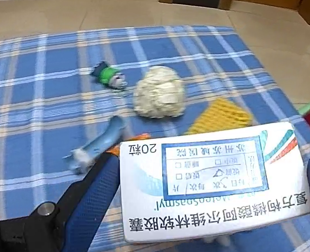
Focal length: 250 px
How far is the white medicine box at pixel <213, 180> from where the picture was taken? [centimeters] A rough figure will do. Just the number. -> 11
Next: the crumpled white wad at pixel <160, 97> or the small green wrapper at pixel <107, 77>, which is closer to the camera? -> crumpled white wad
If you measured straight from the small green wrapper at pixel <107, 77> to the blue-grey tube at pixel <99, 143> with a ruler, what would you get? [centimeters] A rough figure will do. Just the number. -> 10
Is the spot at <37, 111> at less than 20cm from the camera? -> No
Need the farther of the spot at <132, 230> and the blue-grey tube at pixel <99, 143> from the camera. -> blue-grey tube at pixel <99, 143>
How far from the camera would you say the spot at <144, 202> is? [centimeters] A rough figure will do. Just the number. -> 11
